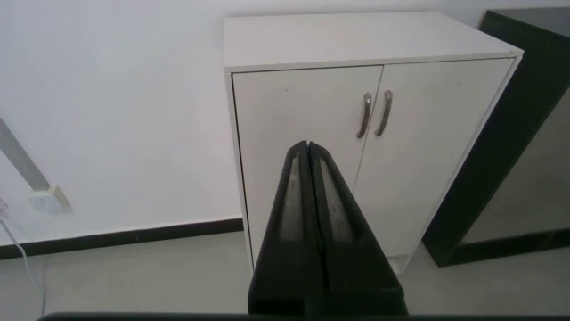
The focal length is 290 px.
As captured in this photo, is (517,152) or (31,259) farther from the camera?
(31,259)

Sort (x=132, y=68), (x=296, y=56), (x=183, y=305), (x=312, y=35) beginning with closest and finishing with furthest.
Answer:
1. (x=296, y=56)
2. (x=312, y=35)
3. (x=132, y=68)
4. (x=183, y=305)

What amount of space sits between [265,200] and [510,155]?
52.2 cm

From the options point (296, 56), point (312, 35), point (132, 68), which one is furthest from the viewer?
point (132, 68)

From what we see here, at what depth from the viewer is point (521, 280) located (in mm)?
896

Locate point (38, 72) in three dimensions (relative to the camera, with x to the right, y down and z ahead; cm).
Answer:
(-48.8, -18.0, 57.0)

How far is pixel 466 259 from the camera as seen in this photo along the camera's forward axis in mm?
898

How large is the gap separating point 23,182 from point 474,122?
1.03 m

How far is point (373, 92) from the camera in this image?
0.43 m

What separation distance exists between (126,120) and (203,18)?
0.972 ft

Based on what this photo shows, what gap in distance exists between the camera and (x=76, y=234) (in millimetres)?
881

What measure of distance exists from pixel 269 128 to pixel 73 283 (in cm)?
84.0

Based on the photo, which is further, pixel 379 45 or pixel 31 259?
pixel 31 259

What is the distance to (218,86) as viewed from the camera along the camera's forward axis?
2.114ft

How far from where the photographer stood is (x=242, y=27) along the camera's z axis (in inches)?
19.65

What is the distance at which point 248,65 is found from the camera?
367 mm

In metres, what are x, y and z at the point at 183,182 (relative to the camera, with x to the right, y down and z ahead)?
(-0.287, 0.052, 0.814)

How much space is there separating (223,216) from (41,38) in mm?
619

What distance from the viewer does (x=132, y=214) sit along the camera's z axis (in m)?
0.86

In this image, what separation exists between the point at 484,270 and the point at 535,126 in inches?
22.03

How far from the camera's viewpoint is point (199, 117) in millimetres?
691

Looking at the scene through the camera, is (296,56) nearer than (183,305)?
Yes

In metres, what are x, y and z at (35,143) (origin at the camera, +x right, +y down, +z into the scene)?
(-0.578, -0.047, 0.666)
